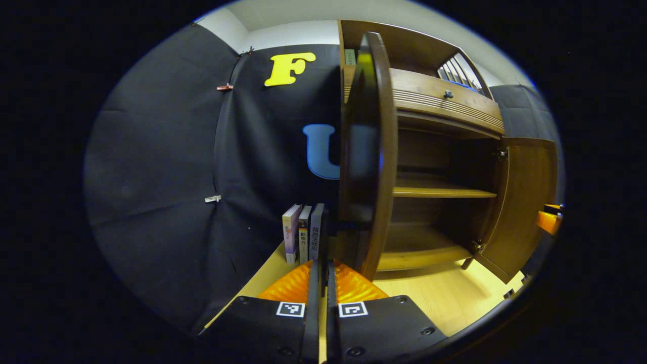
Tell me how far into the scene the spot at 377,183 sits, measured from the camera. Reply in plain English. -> The spot at 377,183 has a depth from the camera of 8.7 cm.
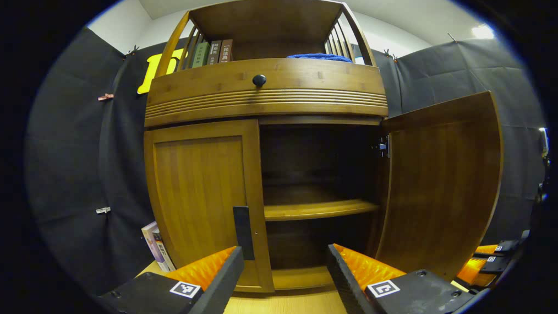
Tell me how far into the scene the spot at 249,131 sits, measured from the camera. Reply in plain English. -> The spot at 249,131 has a depth from the camera of 35.0 cm.
